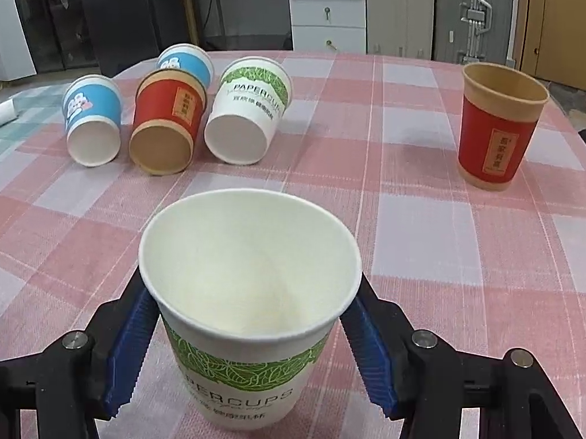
Question: Pulling the red cup @ (504, 103) toward the side edge of the photo it's closest to: right or left?
Answer: right

Question: With a depth crop keeping only points closer than some threshold, which of the red cup @ (504, 103) or the white cup @ (252, 100) could be kept while the other is removed?
Answer: the red cup

Question: If the red cup @ (504, 103) is going to bump into the white cup @ (252, 100) by moving sideways, it has to move which way in the picture, left or right?
Answer: left

Question: With depth measured from the camera, does `depth(the white cup @ (252, 100)) < depth(the red cup @ (504, 103))` hold?
Answer: no

